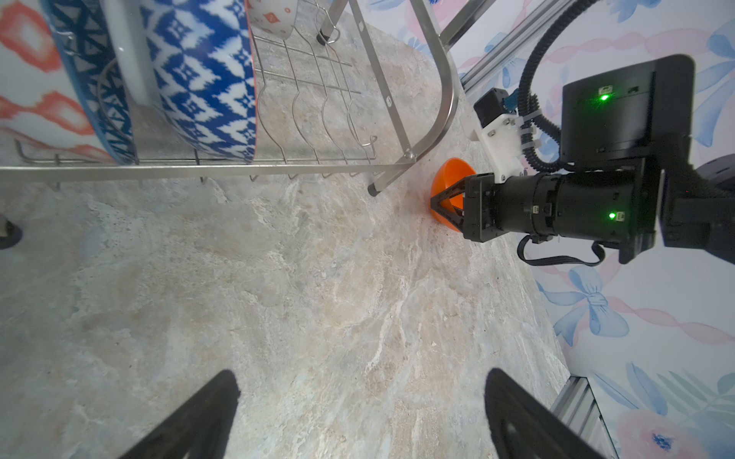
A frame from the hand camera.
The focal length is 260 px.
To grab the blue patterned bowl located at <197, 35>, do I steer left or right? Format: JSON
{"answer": "left"}
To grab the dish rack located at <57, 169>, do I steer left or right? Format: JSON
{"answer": "left"}
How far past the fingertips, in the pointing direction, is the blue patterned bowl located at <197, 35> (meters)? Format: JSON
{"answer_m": 0.077}
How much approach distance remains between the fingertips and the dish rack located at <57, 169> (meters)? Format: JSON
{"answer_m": 0.049}
